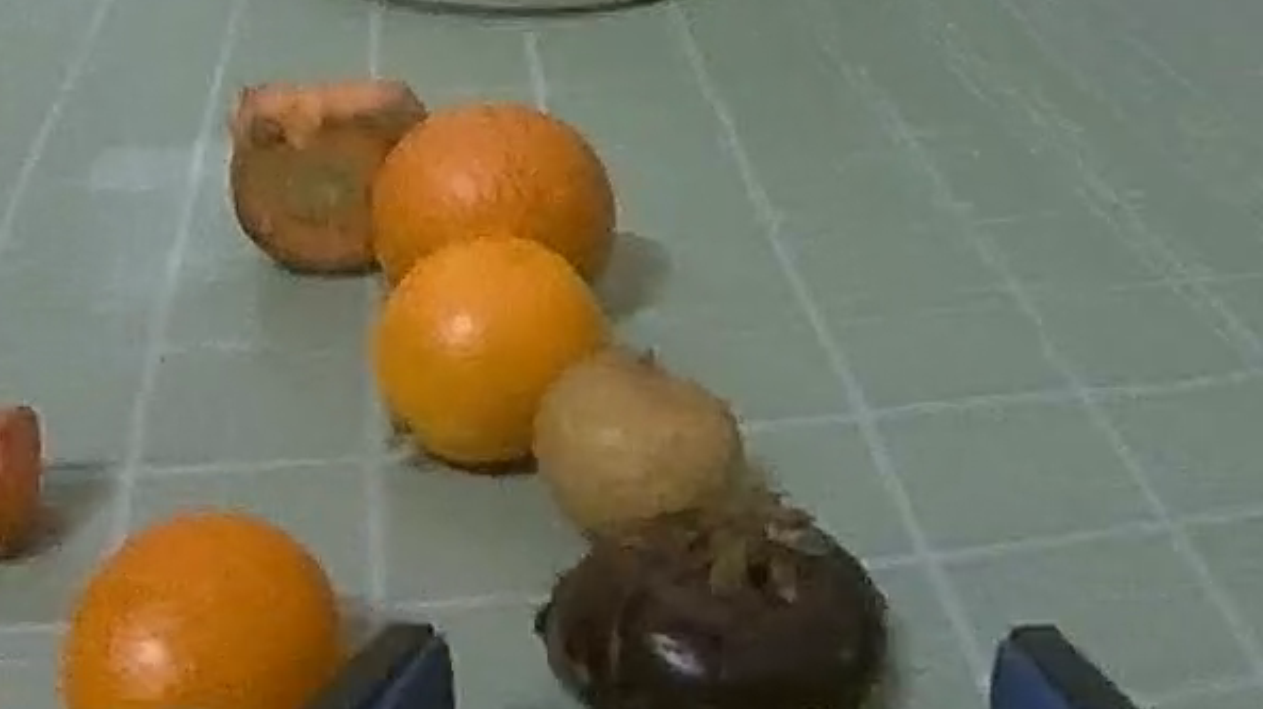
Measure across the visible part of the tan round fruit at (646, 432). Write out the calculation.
Real span ≈ 2.6 cm
Edge pixels: (538, 466), (727, 408)
Apparent span = sqrt((727 - 538)^2 + (466 - 408)^2) = 198 px
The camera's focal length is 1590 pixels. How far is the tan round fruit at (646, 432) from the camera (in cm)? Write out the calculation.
Depth = focal length * real span / apparent span = 1590 * 2.6 / 198 = 20.9 cm
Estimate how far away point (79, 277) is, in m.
0.270
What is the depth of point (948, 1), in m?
0.409
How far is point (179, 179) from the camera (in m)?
0.304
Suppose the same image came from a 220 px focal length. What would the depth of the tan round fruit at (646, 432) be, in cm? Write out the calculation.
Depth = focal length * real span / apparent span = 220 * 2.6 / 198 = 2.9 cm
